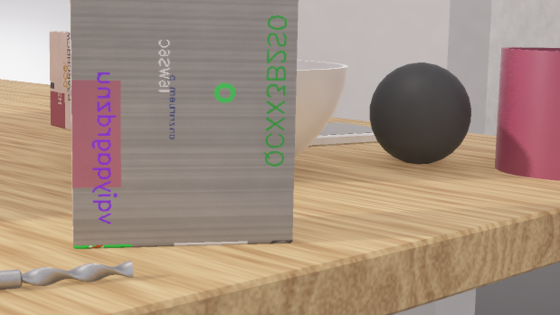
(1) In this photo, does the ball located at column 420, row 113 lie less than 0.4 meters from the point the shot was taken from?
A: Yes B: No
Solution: B
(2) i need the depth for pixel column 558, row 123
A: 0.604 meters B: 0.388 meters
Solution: A
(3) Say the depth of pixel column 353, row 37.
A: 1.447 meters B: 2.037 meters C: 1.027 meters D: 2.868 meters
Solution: B
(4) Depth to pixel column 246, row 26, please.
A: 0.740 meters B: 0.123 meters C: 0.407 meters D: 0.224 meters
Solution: C
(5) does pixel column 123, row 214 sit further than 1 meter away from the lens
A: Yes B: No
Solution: B
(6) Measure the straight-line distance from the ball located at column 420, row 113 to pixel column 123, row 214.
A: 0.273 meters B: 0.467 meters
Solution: A
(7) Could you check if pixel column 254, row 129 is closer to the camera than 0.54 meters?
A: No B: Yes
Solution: B
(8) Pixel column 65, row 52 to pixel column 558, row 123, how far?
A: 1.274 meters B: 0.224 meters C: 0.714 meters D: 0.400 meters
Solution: D
